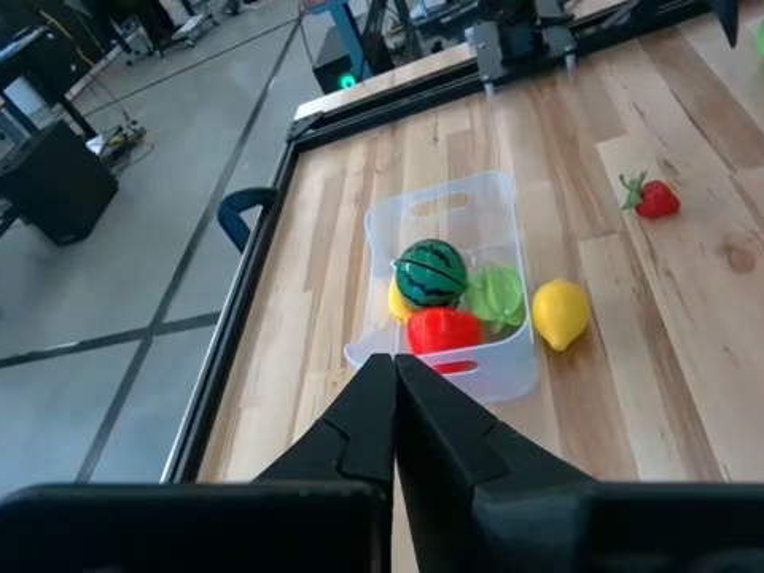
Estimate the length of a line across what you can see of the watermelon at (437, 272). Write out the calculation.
Real size: about 6.0 cm
Edges: (395, 276), (465, 270)
Size in pixels = sqrt((465 - 395)^2 + (276 - 270)^2) = 70 px
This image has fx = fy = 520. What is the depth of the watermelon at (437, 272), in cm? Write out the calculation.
Distance from the camera = focal length * real size / size in pixels = 520 * 6.0 / 70 = 44.6 cm
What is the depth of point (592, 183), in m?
0.509
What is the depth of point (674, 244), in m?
0.422
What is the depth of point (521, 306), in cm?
42.1
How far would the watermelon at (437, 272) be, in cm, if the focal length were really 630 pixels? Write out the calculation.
Distance from the camera = focal length * real size / size in pixels = 630 * 6.0 / 70 = 54.0 cm
